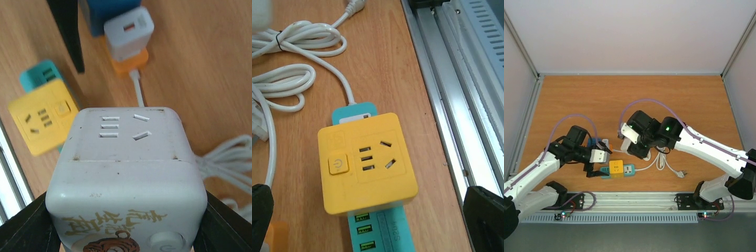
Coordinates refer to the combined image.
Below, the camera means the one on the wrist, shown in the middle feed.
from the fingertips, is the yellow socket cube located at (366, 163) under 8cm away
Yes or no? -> yes
